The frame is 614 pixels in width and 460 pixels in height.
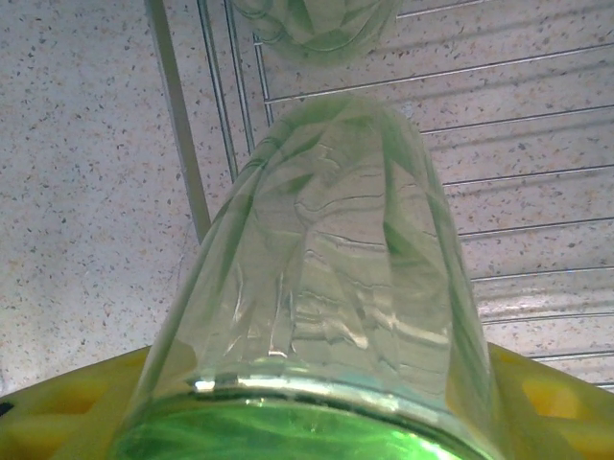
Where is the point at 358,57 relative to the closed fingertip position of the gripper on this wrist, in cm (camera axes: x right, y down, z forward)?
(2.9, -13.4, 12.3)

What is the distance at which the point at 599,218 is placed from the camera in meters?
0.232

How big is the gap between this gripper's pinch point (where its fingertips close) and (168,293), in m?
0.204

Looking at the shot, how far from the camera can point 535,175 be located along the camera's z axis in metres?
0.228

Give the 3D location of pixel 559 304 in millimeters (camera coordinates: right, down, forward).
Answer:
(171, 51, 250)

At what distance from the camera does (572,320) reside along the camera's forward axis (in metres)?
0.253

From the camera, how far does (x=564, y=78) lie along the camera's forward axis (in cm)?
21.1

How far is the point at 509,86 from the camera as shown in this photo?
8.43 inches

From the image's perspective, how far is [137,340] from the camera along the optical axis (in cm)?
28.3

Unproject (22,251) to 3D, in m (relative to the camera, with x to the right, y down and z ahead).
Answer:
(-0.207, 0.016, 0.269)

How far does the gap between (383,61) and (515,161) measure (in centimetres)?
10.1

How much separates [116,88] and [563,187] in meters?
0.284

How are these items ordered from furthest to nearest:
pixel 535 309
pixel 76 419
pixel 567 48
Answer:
1. pixel 535 309
2. pixel 567 48
3. pixel 76 419

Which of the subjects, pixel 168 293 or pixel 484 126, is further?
pixel 168 293

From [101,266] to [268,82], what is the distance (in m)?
0.176

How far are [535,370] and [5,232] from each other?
32.6cm

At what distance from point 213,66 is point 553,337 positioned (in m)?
0.288

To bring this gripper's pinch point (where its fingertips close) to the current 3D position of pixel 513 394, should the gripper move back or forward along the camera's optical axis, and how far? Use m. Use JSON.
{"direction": "back", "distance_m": 0.027}

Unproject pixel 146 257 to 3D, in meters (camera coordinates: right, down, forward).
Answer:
(-0.113, 0.020, 0.263)

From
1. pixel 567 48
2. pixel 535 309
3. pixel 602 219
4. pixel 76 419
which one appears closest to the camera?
pixel 76 419

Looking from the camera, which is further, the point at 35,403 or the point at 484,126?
the point at 484,126

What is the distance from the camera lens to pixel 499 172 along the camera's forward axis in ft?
0.750

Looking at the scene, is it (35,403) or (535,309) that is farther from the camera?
(535,309)

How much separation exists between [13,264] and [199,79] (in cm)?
19.6

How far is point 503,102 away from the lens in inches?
8.54

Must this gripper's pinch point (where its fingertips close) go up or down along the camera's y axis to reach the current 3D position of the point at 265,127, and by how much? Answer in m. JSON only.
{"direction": "up", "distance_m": 0.097}

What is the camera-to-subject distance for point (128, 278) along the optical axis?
0.882 ft
